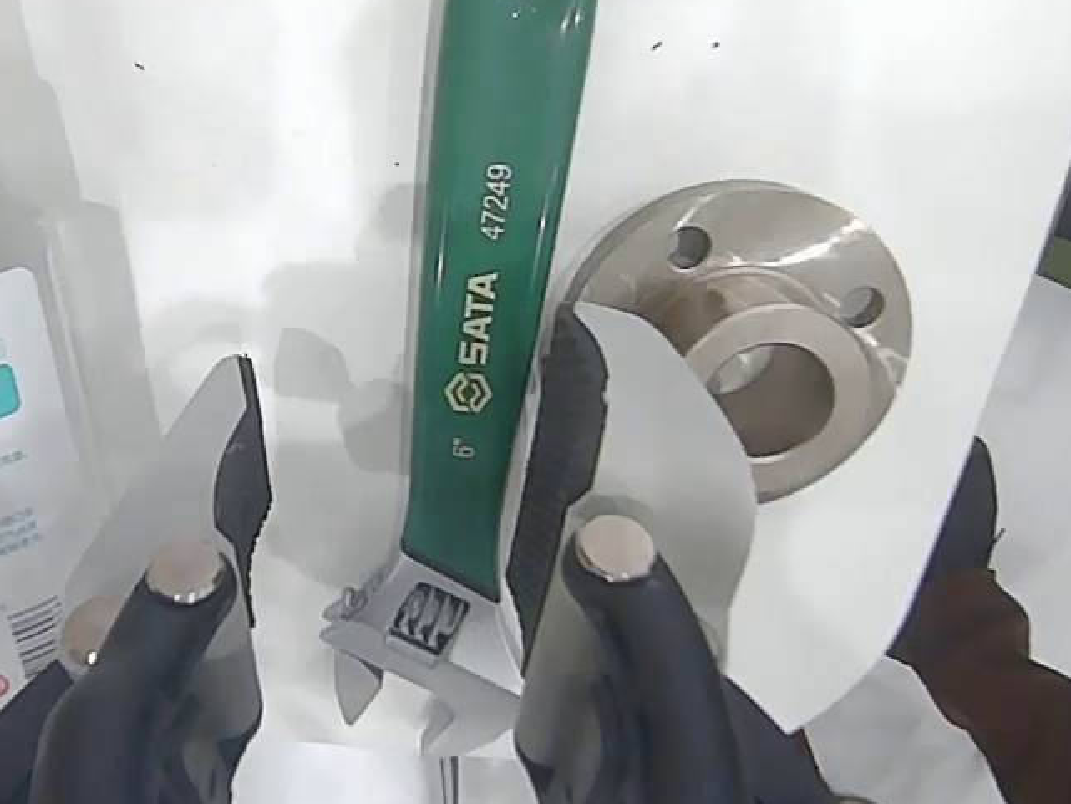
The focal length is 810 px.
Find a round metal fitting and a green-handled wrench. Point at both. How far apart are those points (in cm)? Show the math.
Round metal fitting: at (777, 295), depth: about 11.3 cm
Green-handled wrench: at (517, 24), depth: about 11.1 cm
Difference in the image plane: about 5.3 cm
Depth difference = 11.3 - 11.1 = 0.2 cm
Distance = sqrt(difference in the image plane^2 + depth difference^2) = sqrt(5.3^2 + 0.2^2) = 5.3 cm
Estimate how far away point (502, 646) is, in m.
0.152
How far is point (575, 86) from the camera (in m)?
0.115
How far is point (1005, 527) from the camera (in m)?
0.849
